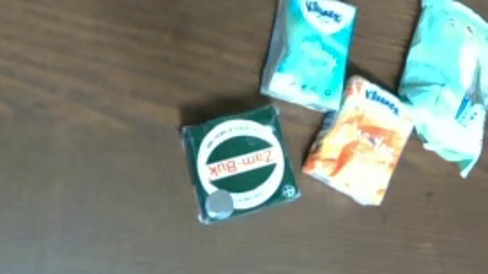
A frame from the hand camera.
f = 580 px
If an object sitting exactly at the photo's centre swapped places with the tissue packet @ x=457, y=52, which way would the tissue packet @ x=457, y=52 move, right or left? -> left
Would nudging the orange packet @ x=363, y=135 rightward in the camera's view give it more room from the tissue packet @ x=457, y=52? -> no
To hold on to the orange packet @ x=363, y=135 with a single half-width crop, which side should I cut away, right or left? -> left
